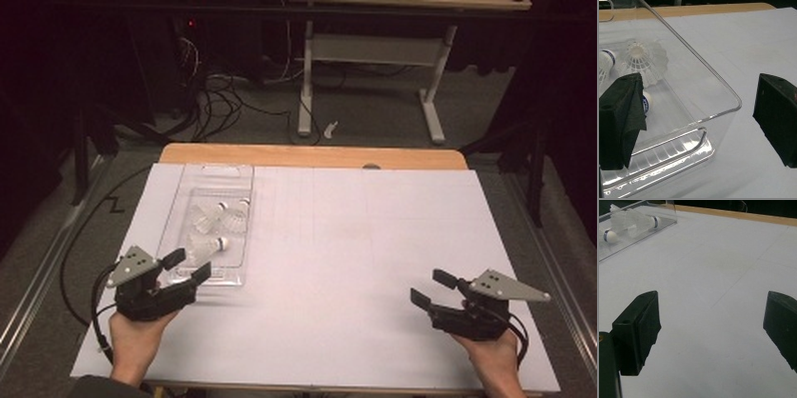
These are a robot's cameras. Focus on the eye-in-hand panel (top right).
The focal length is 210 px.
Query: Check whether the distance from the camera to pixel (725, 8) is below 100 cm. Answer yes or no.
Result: yes
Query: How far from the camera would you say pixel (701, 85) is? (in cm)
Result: Estimated at 21.8 cm.
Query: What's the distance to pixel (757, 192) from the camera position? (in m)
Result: Depth: 0.200 m.
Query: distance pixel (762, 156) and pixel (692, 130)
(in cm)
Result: Close to 12.1 cm.
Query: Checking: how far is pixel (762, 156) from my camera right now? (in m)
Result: Somewhere near 0.234 m.
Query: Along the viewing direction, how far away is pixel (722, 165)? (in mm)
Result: It's roughly 214 mm from the lens.
